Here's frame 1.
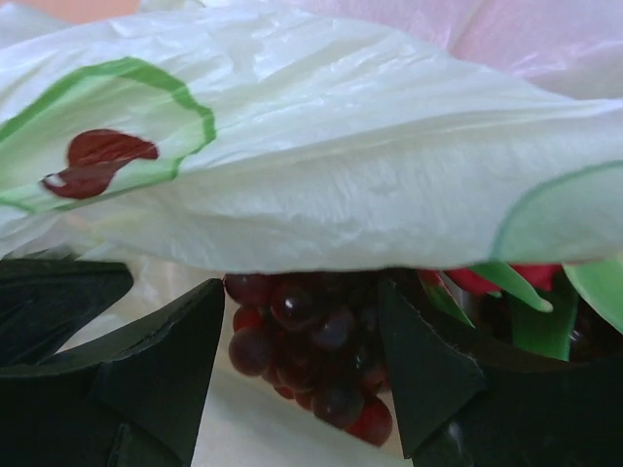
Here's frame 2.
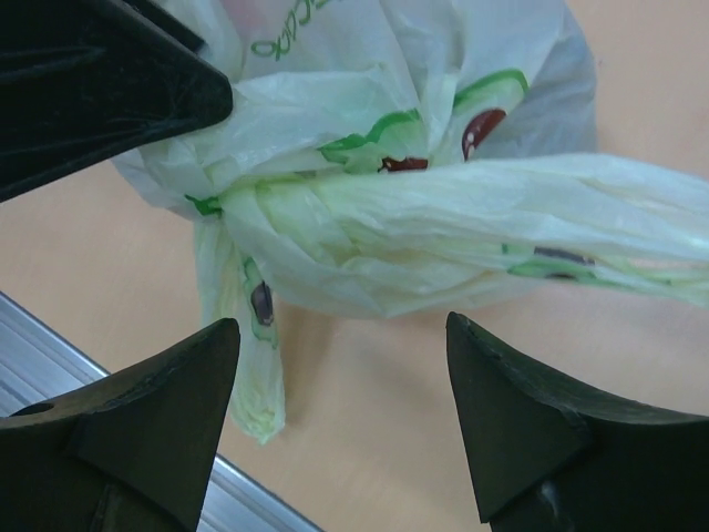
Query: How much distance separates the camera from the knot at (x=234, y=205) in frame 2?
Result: roughly 14.7 cm
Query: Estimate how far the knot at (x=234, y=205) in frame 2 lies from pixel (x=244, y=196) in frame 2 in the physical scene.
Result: roughly 0.5 cm
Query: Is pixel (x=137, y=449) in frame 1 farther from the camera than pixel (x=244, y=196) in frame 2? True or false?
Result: false
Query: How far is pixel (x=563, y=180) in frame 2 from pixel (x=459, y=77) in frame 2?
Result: roughly 5.5 cm
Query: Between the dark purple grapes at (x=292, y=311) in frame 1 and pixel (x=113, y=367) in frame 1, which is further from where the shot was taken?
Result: the dark purple grapes at (x=292, y=311) in frame 1
